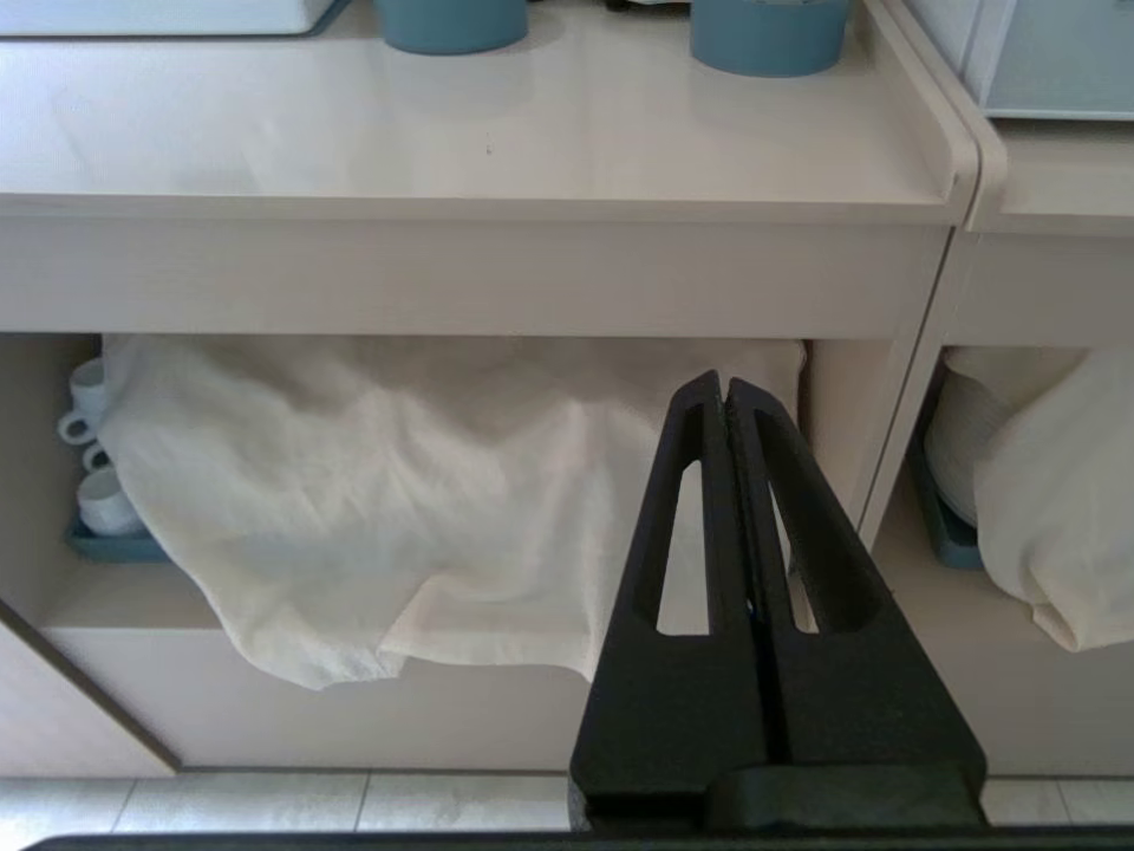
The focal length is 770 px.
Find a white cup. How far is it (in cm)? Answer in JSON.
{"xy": [108, 512], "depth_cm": 81.2}
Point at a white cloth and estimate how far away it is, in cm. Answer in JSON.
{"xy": [386, 482], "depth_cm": 75.2}
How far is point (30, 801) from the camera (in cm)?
103.2
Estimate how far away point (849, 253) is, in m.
0.47
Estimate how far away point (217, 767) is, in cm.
106.0
